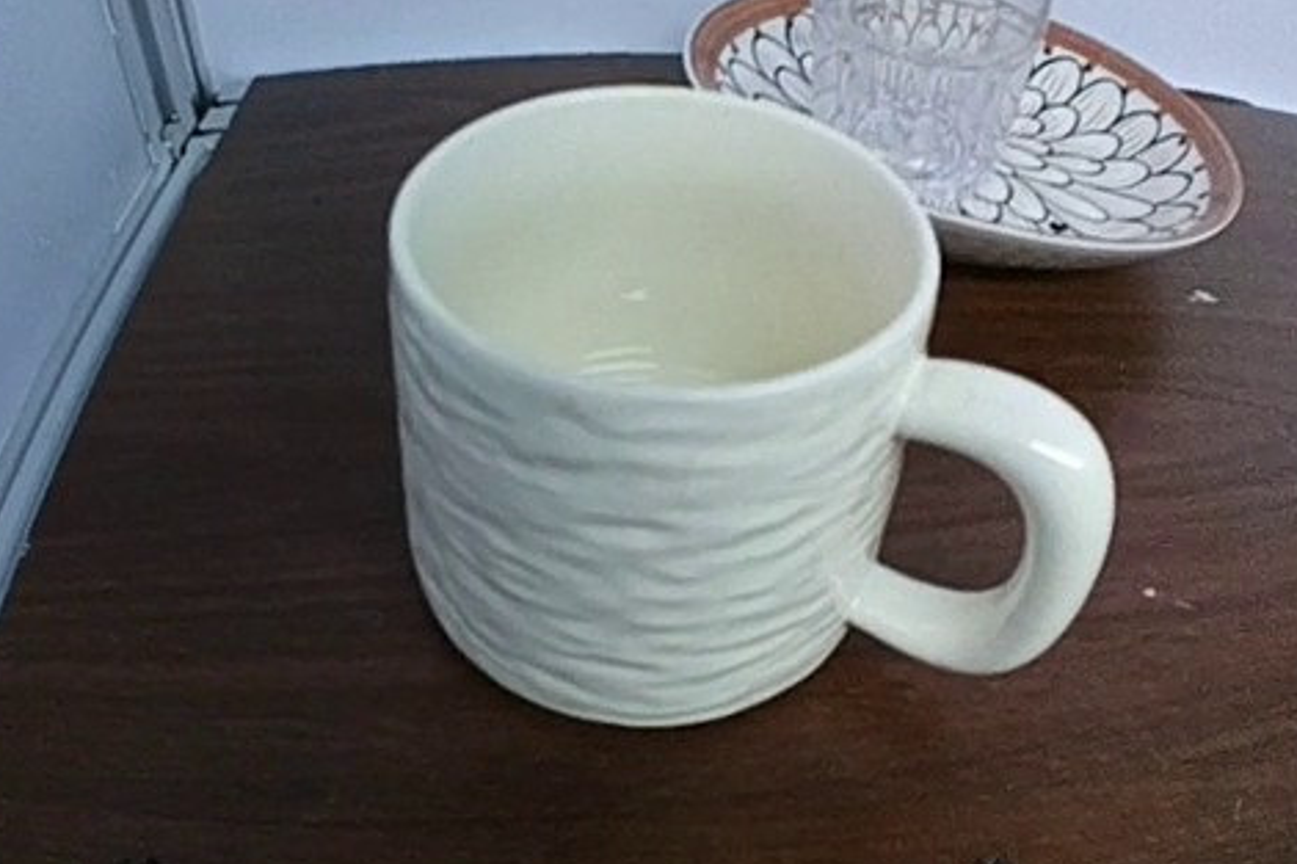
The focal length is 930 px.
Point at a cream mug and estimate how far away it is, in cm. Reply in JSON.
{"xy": [663, 291], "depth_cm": 19.3}
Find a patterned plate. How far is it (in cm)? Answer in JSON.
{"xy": [1113, 175], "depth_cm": 29.9}
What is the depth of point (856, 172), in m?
0.16
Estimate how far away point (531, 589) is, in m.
0.15
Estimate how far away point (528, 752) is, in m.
0.17
